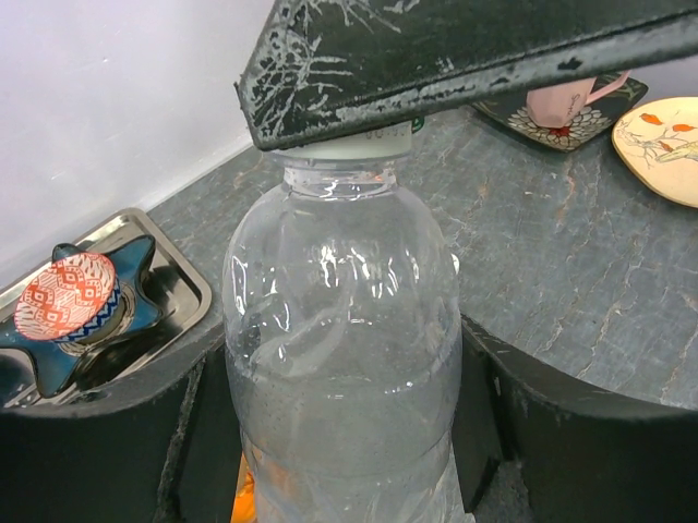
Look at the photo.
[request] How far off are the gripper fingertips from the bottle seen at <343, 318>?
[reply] 2.5in
